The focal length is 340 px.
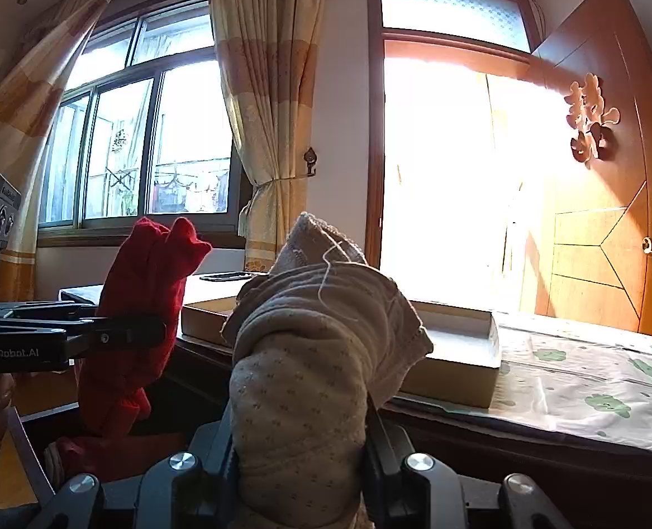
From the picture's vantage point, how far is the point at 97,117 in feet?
4.856

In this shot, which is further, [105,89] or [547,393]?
[105,89]

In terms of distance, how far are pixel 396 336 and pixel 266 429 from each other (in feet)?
0.171

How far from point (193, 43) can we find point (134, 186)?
790 millimetres

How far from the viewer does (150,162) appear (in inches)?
55.18

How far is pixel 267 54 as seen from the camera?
1.143m

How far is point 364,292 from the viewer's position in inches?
3.76

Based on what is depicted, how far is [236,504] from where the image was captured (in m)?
0.062

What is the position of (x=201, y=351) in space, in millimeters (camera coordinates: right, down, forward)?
(-96, 66, 247)

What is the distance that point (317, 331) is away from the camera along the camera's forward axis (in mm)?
80

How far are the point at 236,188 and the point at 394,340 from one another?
125.8 centimetres

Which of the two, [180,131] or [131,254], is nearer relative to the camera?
[131,254]

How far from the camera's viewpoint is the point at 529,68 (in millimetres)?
1085

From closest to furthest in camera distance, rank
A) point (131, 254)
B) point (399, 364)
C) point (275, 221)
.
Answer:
point (399, 364) < point (131, 254) < point (275, 221)

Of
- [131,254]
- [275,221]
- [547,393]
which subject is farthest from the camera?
[275,221]

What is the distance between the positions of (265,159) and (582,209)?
1.059 meters

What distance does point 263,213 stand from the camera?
3.833 ft

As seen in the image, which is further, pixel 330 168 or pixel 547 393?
pixel 330 168

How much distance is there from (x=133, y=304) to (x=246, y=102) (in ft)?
3.889

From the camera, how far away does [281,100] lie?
1147 mm

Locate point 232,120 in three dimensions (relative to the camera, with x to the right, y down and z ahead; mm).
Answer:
(-333, -541, 1162)

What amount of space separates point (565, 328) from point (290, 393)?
0.517 m

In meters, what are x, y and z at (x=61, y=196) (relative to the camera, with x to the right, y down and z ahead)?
(-1.508, -0.454, 1.534)
